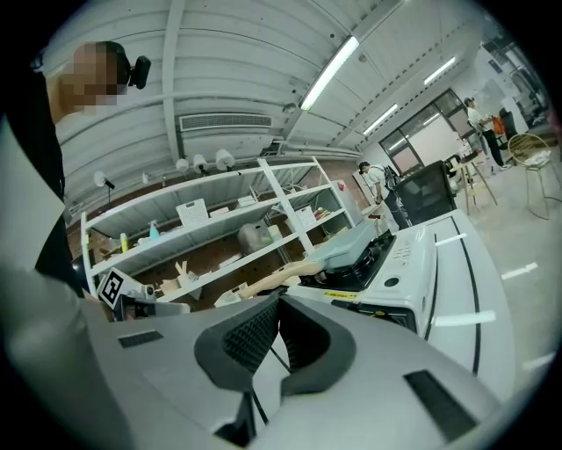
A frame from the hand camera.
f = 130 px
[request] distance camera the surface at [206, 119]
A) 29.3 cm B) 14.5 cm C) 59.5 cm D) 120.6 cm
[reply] D)
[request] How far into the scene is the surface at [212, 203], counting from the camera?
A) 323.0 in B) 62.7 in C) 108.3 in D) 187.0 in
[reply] B)
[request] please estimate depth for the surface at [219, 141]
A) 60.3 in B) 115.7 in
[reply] A)
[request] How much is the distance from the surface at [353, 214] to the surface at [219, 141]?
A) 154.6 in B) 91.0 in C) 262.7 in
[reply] B)
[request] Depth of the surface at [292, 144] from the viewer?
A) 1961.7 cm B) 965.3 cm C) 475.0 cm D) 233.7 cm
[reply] D)
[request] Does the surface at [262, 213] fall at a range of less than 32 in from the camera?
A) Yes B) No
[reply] B)
